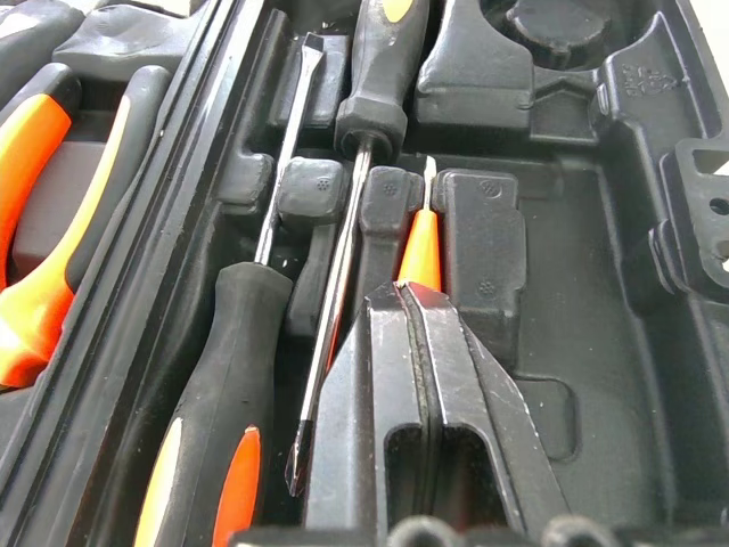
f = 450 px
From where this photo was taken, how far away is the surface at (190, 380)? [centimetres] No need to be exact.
It's roughly 10 cm from the lens.
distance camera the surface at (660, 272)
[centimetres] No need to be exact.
11 cm, roughly.
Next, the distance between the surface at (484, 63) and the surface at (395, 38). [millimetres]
~29 mm
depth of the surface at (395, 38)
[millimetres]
Close to 143 mm.
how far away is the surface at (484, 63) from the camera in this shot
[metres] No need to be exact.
0.14 m or so.
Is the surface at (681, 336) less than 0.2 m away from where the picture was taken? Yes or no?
yes
